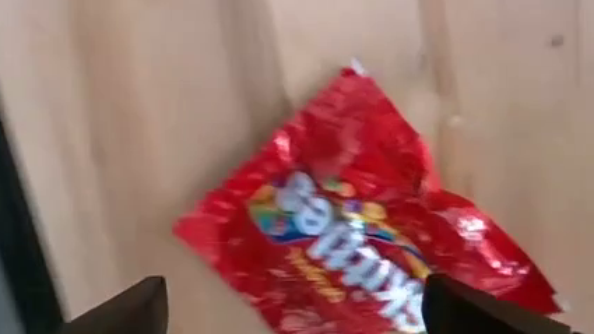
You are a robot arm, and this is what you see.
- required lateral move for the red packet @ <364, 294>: Right
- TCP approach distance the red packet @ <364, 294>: 19 mm
